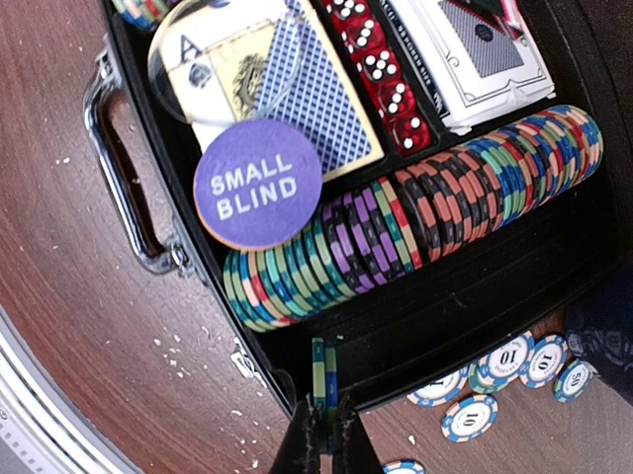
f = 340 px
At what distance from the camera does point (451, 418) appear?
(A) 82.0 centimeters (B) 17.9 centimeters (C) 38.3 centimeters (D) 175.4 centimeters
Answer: (B) 17.9 centimeters
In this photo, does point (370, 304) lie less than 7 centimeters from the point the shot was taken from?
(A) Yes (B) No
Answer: (B) No
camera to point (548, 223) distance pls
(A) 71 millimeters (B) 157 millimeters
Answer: (B) 157 millimeters
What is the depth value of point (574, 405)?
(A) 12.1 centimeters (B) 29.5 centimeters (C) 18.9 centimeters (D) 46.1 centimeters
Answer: (C) 18.9 centimeters
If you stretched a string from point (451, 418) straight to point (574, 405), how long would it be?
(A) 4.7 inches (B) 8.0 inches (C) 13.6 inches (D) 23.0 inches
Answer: (A) 4.7 inches
